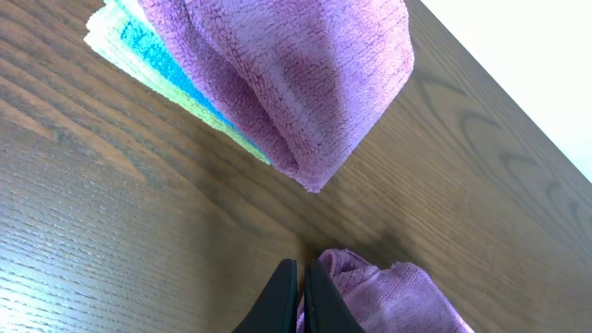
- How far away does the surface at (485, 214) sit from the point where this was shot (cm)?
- Looks like 40.1 centimetres.
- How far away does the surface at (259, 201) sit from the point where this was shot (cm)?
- Looks like 25.2 centimetres.
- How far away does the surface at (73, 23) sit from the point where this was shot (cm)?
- Looks like 20.2 centimetres.
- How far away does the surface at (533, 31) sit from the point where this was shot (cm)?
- Looks like 38.8 centimetres.
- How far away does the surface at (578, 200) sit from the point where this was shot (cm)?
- Looks like 54.2 centimetres.
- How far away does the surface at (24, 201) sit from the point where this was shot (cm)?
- Looks like 18.1 centimetres.
